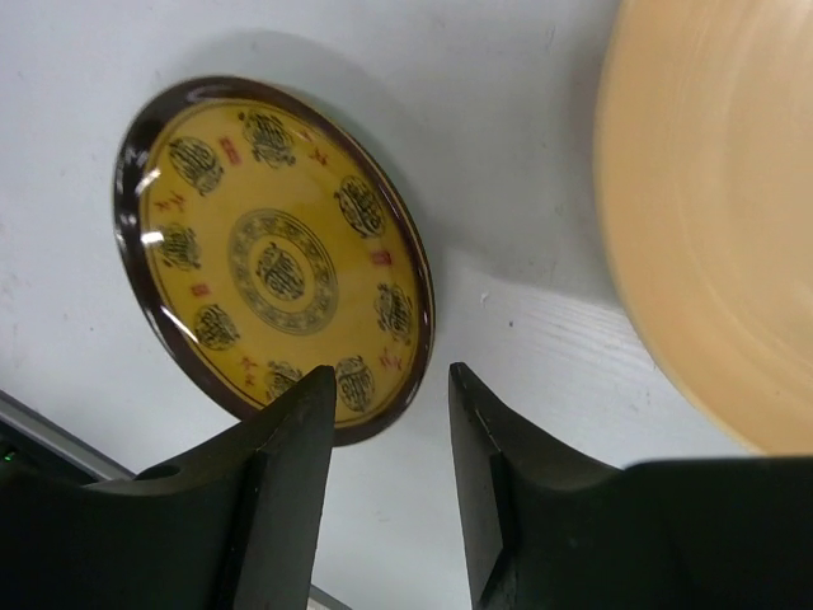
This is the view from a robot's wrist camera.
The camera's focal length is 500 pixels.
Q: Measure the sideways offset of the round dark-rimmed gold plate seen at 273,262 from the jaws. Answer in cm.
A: left 4.9 cm
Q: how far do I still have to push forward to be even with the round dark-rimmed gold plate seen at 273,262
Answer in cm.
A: 6.4 cm
